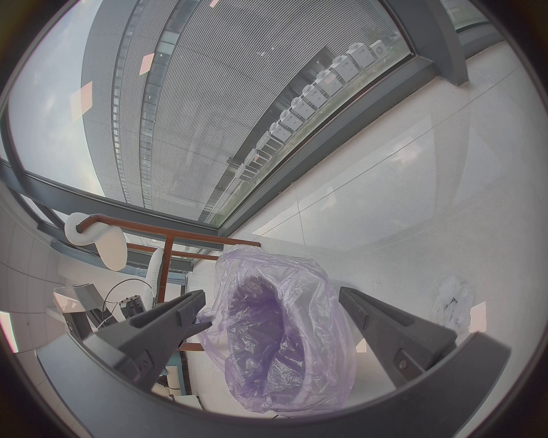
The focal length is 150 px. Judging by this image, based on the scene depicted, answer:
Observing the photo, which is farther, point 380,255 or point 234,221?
point 234,221

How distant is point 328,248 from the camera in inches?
15.18

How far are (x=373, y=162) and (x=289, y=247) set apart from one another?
0.369 metres

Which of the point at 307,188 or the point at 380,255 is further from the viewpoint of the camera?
the point at 307,188

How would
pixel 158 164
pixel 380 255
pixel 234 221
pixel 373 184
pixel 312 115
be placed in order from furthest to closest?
pixel 234 221
pixel 158 164
pixel 312 115
pixel 373 184
pixel 380 255

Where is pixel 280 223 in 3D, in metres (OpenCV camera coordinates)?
(0.028, 0.015, 0.582)

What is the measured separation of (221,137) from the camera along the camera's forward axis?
0.475 meters

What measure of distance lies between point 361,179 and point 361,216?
10.1 centimetres

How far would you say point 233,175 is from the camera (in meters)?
0.649

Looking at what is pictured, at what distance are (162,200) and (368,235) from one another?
1.004 metres

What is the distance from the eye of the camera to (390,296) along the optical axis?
0.745ft

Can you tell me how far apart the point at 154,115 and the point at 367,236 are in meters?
0.726

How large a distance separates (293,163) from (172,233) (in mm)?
497

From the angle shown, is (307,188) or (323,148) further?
(307,188)

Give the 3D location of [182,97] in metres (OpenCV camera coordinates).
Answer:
(-0.274, -0.368, 0.324)

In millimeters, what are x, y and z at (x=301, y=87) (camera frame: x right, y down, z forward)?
(80, -377, 334)

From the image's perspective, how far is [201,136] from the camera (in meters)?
0.459

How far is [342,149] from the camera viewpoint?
41.2 cm

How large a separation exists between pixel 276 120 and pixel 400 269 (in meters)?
0.527

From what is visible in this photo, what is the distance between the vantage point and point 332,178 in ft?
1.395

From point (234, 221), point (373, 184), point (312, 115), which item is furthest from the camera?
point (234, 221)

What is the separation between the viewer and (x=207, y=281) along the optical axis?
1.304m

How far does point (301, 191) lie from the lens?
1.724 feet
